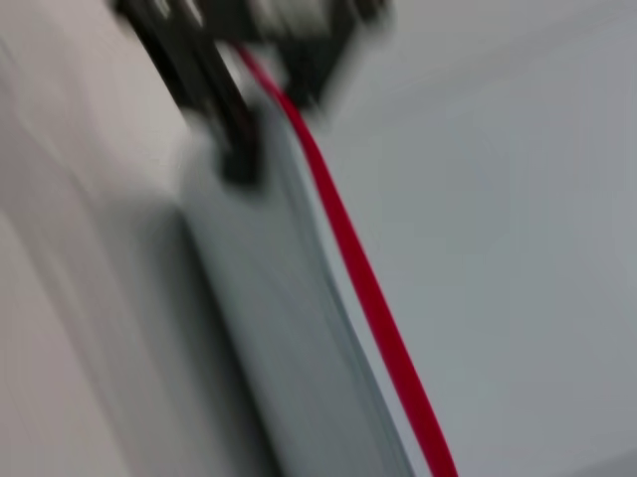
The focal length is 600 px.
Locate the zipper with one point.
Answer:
(364,284)

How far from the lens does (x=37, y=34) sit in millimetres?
315

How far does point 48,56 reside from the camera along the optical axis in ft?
1.044

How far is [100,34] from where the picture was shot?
365 mm

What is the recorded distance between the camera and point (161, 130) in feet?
1.242

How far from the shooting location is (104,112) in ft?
1.121
